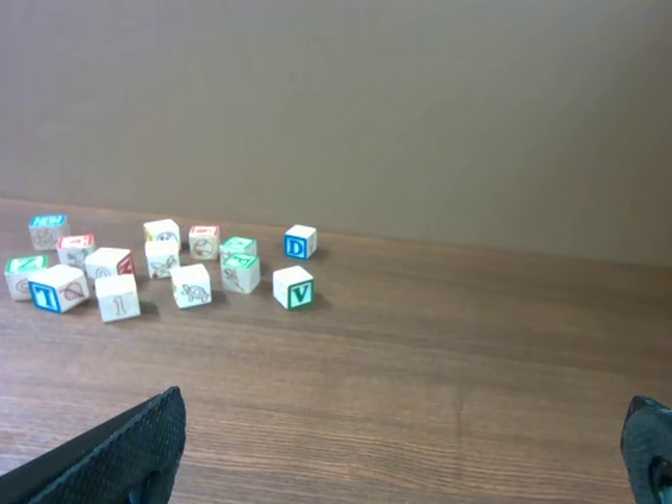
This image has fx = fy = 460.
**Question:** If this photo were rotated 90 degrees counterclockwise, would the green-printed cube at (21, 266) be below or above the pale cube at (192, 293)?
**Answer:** Below

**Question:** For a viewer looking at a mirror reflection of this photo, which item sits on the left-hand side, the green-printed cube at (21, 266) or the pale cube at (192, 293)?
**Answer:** The pale cube

